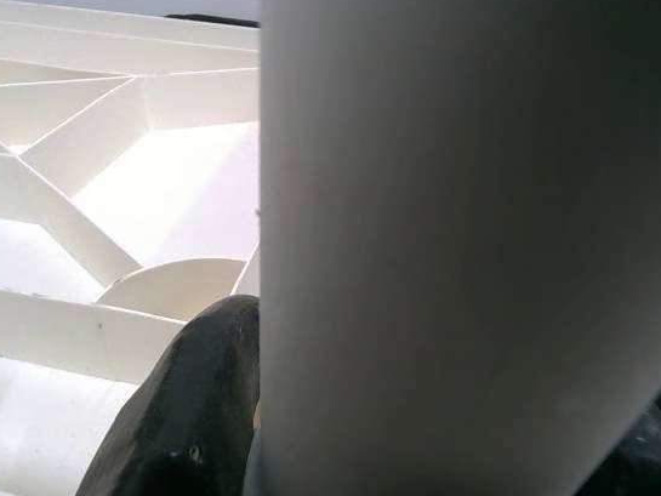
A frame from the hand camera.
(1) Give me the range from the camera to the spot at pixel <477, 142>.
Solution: Approximately 43 mm
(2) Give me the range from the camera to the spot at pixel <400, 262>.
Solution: Approximately 49 mm
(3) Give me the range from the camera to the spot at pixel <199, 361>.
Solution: Approximately 65 mm
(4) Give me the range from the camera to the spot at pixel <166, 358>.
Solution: Approximately 71 mm
